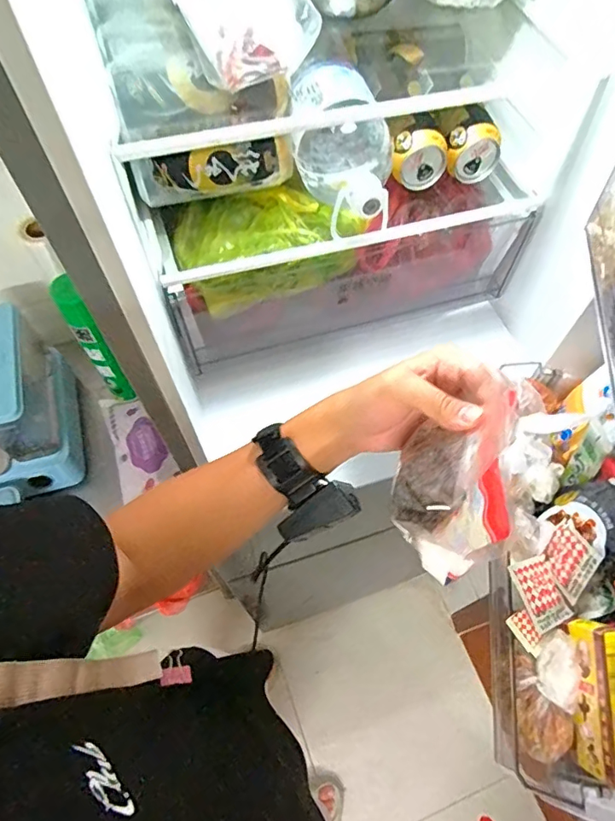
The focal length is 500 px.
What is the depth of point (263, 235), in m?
0.570
